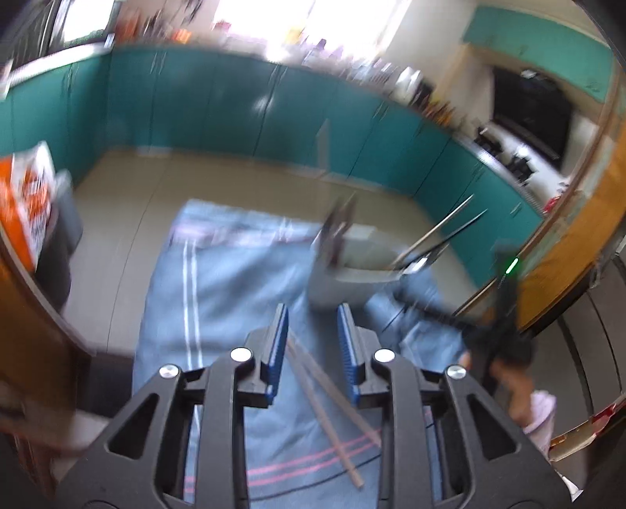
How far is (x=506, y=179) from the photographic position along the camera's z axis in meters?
1.238

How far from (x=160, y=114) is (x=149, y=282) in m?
1.095

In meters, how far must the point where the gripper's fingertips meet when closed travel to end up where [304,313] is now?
0.220

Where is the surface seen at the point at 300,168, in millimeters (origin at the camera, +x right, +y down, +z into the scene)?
(-96, -591, 1706)

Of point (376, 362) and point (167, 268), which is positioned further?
point (167, 268)

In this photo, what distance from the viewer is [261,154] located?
1551 mm

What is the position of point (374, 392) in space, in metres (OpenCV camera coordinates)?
(0.019, 0.044, 0.063)

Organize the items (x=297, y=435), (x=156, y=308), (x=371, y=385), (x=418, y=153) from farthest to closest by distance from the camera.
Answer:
(x=418, y=153), (x=156, y=308), (x=297, y=435), (x=371, y=385)

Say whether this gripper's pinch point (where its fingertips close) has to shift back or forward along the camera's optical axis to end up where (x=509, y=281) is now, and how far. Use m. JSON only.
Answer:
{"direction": "forward", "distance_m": 0.039}

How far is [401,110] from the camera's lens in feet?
4.816

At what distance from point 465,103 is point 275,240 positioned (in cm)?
280.7

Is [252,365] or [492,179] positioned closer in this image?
[252,365]

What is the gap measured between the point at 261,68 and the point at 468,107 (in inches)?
87.91

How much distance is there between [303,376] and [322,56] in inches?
85.24

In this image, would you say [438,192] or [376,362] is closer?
[376,362]

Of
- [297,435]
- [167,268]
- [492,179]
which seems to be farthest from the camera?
[492,179]

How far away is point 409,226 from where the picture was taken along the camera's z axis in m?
1.776

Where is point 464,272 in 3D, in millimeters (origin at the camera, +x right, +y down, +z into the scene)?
(1176, 180, 1605)

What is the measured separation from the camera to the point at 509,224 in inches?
48.61

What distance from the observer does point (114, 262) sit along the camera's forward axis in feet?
2.391

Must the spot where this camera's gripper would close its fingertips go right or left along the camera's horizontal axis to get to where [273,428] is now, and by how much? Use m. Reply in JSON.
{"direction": "left", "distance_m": 0.044}

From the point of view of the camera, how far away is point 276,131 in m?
1.442

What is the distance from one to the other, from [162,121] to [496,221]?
7.721 ft

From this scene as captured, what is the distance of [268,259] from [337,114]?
1419 mm

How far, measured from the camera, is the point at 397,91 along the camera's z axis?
147.7cm

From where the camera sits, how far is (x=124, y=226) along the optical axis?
2.818 feet

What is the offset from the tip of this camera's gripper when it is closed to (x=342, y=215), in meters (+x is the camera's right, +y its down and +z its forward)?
(0.032, -0.072, 0.130)
